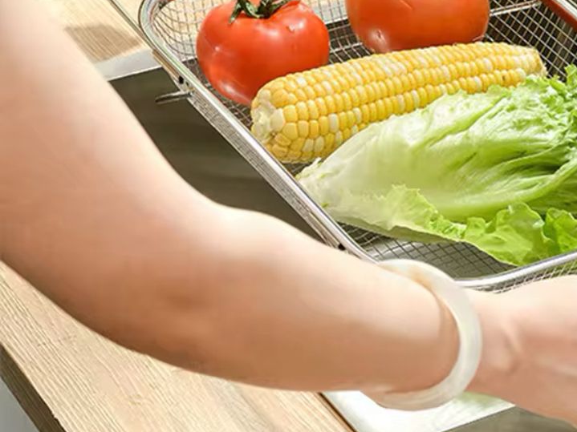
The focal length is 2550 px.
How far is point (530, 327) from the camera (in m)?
1.160
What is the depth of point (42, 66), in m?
1.035
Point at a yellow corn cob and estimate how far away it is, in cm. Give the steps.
Pixel: (375, 93)
Edge pixels: (250, 129), (535, 50)
Apparent size = √((535 - 250)² + (129 - 50)²) = 296 px
Real size ≈ 16.3 cm
Depth = focal length × real size / apparent size = 2550 × 16.3 / 296 = 140.4 cm
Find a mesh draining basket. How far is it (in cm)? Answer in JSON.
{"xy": [506, 24], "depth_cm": 152.9}
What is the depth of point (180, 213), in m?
1.051
